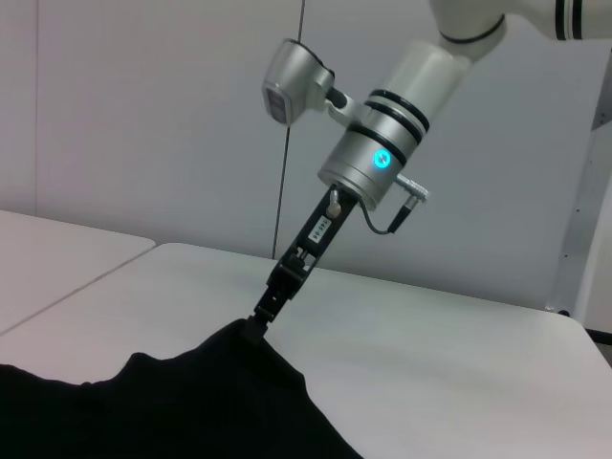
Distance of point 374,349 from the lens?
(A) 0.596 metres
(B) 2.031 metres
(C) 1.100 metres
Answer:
(A)
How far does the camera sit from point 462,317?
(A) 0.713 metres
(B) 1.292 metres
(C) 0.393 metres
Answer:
(A)
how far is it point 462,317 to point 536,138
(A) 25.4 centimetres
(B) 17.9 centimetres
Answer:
(A)
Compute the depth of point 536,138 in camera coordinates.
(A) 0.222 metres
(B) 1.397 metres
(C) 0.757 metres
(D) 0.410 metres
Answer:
(C)
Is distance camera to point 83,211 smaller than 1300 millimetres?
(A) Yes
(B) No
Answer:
(A)
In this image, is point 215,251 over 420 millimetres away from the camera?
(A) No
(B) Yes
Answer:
(B)
